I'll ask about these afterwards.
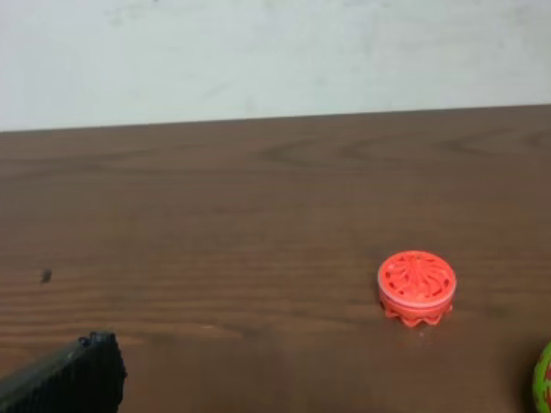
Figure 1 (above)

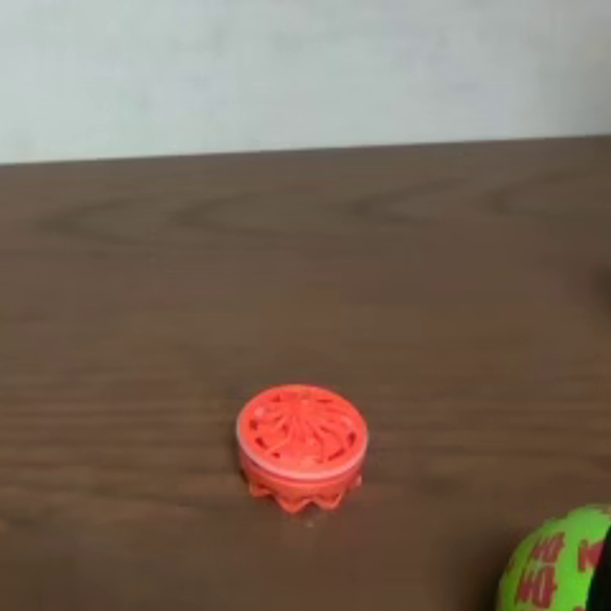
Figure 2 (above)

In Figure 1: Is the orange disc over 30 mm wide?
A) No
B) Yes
B
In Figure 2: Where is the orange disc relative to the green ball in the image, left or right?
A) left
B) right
A
